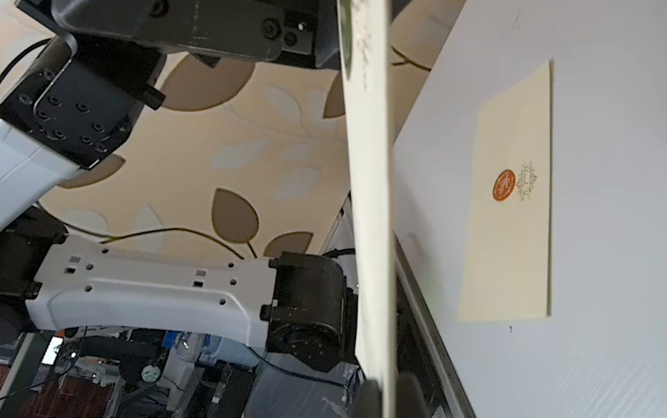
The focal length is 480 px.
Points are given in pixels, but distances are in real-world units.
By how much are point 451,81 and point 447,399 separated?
13.91 inches

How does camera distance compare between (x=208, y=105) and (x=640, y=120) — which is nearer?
(x=640, y=120)

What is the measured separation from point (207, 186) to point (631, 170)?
618mm

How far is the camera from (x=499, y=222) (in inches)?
17.08

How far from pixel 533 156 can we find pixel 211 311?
1.056 ft

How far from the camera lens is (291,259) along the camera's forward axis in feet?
1.609

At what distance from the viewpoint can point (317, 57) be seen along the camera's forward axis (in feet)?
0.692

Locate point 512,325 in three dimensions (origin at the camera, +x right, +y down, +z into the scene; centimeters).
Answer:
(14.6, 8.5, 38.8)

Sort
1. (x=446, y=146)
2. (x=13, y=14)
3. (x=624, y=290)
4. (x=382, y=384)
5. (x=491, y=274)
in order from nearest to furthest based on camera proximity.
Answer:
(x=382, y=384), (x=624, y=290), (x=491, y=274), (x=446, y=146), (x=13, y=14)

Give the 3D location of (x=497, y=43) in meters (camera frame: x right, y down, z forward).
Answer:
(0.192, -0.180, 0.521)

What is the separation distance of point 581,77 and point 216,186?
56.7 cm

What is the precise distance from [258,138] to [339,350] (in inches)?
15.00

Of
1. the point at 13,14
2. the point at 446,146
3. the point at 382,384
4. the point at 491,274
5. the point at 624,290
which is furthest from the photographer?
the point at 13,14

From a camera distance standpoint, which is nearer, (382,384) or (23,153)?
(382,384)

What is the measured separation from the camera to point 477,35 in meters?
0.572

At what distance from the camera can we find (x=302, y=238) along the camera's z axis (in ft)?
2.799

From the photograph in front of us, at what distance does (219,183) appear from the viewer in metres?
0.782

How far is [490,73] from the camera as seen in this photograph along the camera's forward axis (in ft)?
1.691

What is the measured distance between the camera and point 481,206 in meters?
0.467

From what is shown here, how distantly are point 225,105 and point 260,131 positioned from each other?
0.063 metres

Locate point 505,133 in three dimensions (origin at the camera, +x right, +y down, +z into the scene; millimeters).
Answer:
(174, -72, 460)

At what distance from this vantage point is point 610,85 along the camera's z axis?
346 mm
